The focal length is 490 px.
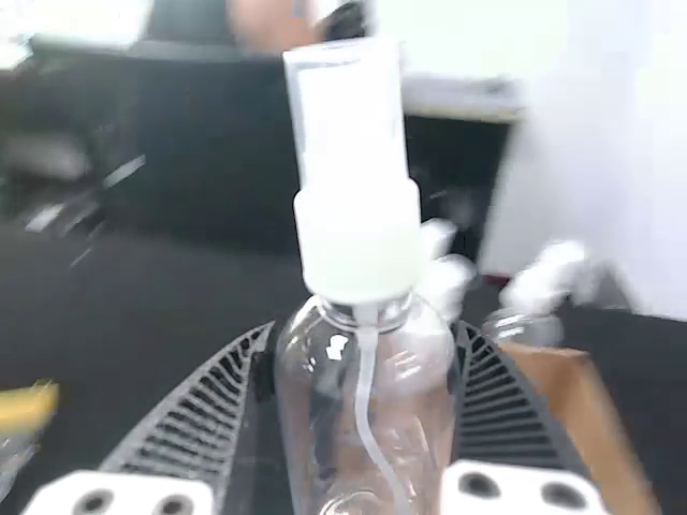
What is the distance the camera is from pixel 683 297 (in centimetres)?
92.8

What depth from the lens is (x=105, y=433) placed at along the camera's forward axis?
1.053 ft

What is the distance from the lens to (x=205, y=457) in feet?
0.28

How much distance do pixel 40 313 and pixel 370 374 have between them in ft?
1.39

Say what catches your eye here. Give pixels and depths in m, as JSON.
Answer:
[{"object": "bottle", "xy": [361, 377], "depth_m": 0.108}]

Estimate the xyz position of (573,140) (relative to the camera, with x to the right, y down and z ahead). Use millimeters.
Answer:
(613, -287, 1268)

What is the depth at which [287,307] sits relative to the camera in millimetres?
452

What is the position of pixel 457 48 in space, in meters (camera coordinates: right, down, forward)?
(0.321, -0.537, 1.301)

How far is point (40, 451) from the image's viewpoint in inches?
12.22

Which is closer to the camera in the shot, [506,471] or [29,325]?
[506,471]

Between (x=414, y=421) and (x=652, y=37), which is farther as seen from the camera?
(x=652, y=37)

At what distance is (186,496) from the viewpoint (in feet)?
0.25

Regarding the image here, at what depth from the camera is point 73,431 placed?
322 millimetres

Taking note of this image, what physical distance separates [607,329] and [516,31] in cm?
103.3

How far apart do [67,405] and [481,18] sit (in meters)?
1.27

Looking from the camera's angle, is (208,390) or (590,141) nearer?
(208,390)

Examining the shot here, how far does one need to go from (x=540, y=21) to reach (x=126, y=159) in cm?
100.9

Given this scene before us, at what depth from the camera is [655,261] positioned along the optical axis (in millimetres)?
1036
